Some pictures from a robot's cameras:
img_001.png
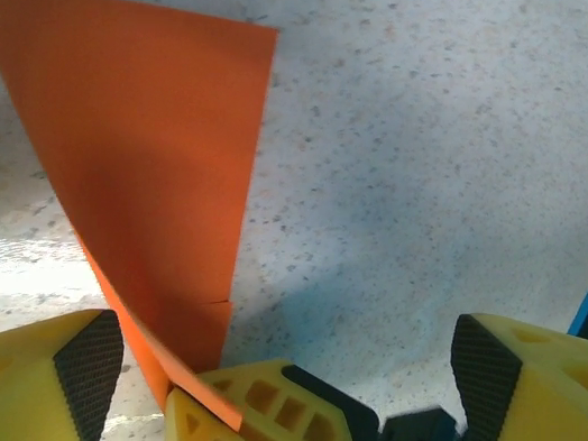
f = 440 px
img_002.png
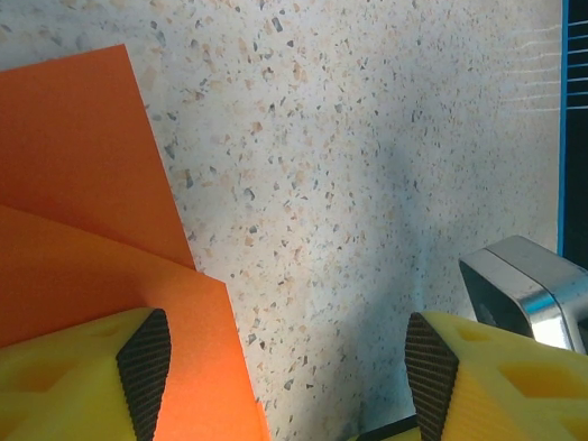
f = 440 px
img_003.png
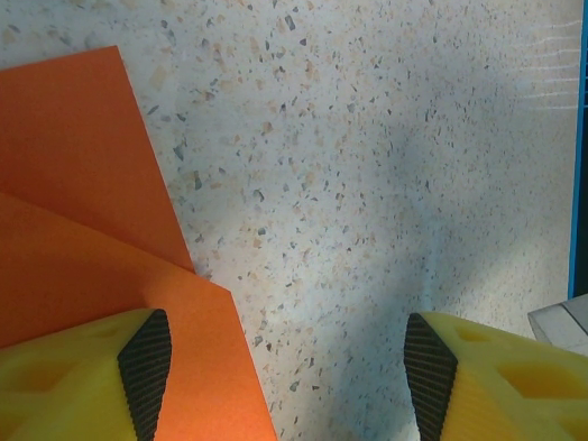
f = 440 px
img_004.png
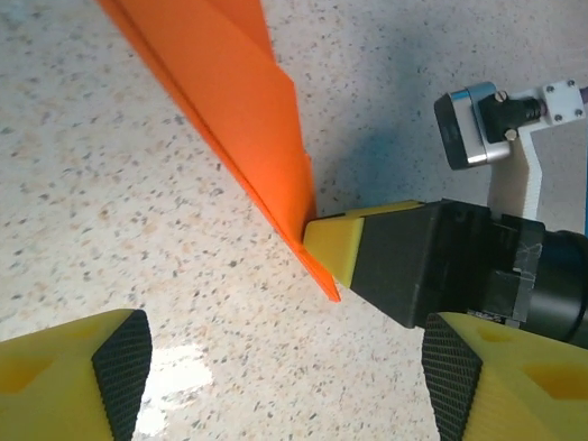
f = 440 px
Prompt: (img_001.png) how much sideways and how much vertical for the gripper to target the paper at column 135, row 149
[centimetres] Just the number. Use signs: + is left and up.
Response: [4.1, 2.4]

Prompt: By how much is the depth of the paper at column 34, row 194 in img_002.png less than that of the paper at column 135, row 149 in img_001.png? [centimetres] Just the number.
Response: 4.1

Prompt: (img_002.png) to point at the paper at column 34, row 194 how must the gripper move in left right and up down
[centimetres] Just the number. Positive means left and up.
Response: [4.5, 3.4]

